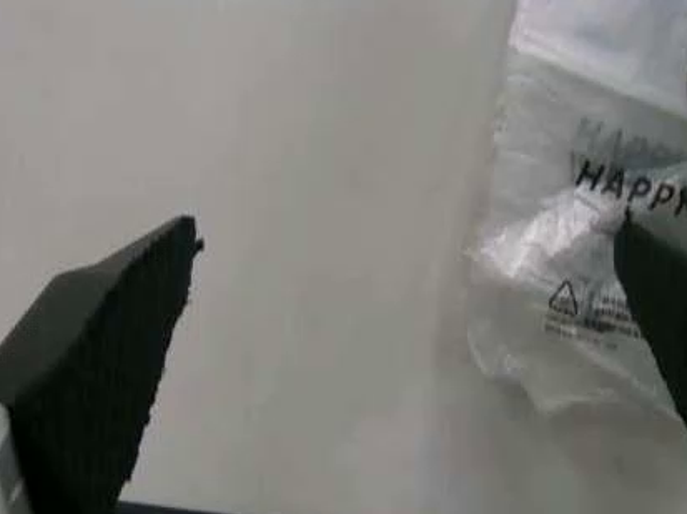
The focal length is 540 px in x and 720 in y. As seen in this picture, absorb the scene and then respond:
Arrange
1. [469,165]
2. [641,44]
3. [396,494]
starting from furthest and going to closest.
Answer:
1. [396,494]
2. [469,165]
3. [641,44]

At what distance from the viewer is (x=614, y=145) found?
321 mm

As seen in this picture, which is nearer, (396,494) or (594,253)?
(594,253)

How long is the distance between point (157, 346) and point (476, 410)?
353 mm

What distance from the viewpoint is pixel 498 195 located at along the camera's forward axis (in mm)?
338

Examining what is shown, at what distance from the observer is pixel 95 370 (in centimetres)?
8.4

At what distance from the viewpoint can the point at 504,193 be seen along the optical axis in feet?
1.106

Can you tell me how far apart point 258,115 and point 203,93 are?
1.43 inches

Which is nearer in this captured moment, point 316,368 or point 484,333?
point 484,333

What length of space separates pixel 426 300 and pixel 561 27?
164mm

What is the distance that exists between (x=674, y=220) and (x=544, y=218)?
7.7 cm

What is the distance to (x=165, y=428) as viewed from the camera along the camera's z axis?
0.416m

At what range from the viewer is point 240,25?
33.9 cm

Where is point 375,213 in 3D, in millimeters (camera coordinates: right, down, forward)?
(23, -23, 376)

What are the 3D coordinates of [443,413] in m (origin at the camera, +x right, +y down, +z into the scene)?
(0.079, 0.091, 0.421)

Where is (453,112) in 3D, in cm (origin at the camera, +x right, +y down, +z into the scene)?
(7.5, -7.3, 35.9)

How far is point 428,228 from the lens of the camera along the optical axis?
14.95 inches

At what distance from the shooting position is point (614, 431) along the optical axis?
437 millimetres

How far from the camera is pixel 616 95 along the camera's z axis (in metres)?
0.317

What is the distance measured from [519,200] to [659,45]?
10.4cm

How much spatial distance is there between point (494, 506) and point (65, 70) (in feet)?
1.320

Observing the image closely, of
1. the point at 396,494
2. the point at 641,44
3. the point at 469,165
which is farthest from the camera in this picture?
the point at 396,494

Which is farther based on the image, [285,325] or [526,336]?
[285,325]
